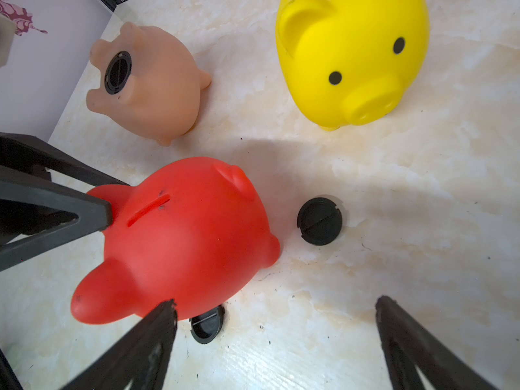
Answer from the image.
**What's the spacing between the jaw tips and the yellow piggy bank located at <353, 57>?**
That's about 134 mm.

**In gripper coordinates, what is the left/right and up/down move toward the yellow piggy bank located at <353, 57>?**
You'd move 45 mm right and 94 mm up.

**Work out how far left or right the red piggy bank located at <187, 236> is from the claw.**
Should be 50 mm left.

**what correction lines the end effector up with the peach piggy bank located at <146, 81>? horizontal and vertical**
Translate 129 mm left and 79 mm up.

